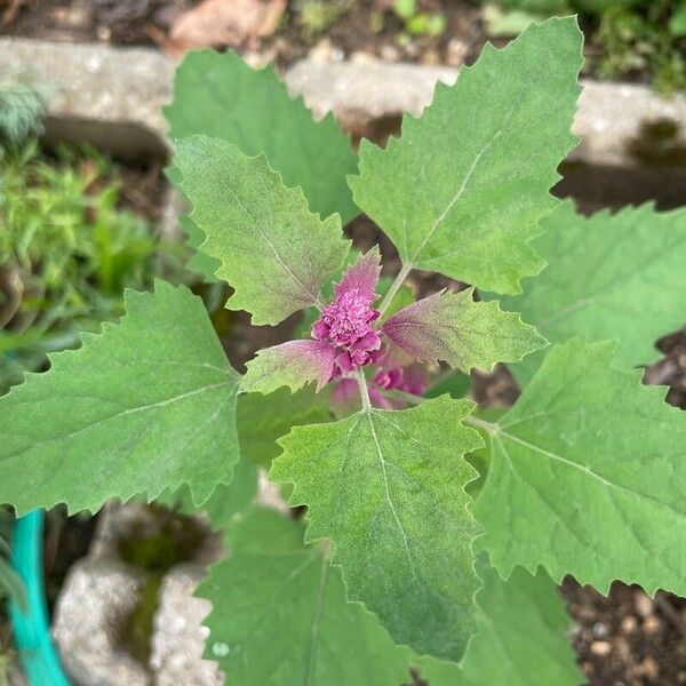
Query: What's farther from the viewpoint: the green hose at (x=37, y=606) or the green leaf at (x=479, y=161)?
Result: green hose
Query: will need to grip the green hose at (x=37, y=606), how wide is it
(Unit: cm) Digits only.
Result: 1.8
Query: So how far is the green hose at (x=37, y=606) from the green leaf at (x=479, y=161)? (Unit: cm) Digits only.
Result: 34.5
